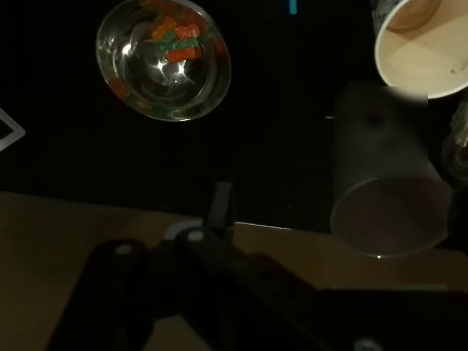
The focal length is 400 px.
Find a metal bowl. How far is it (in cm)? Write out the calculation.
Pixel: (163, 88)
Endpoints: (104, 79), (223, 37)
Apparent size = √((223 − 104)² + (79 − 37)²) = 126 px
True size ≈ 11.6 cm
Distance = focal length × true size ÷ apparent size = 400 × 11.6 ÷ 126 = 36.8 cm
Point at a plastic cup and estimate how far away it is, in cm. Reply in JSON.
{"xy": [388, 217], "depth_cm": 31.0}
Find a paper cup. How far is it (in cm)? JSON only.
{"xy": [450, 39], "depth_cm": 34.3}
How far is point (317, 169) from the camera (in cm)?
50.3
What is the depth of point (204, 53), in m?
0.392
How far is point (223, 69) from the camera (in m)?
0.376
